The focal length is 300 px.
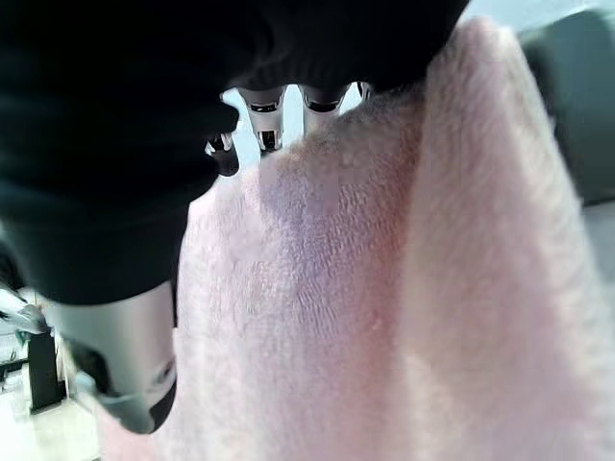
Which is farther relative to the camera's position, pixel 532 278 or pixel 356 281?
pixel 356 281

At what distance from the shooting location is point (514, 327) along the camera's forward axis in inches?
3.91

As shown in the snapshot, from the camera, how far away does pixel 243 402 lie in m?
0.15

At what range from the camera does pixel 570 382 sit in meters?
0.09

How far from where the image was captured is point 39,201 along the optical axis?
60mm

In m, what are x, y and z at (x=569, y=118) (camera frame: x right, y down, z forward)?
(0.094, -0.043, 0.103)

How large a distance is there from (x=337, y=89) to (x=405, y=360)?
4.19 inches

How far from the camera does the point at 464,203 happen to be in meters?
0.10

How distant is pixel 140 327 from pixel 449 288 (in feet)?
0.33

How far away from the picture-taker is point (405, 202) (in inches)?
4.59

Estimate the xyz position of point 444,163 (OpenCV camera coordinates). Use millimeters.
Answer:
(53, -29, 107)

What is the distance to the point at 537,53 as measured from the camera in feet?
0.35

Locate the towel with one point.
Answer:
(384, 289)

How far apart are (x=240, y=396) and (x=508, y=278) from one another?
0.13m

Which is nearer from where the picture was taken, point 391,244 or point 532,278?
point 532,278

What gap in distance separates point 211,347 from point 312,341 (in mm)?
61

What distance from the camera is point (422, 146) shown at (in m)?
0.12

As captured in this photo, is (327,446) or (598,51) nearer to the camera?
(598,51)
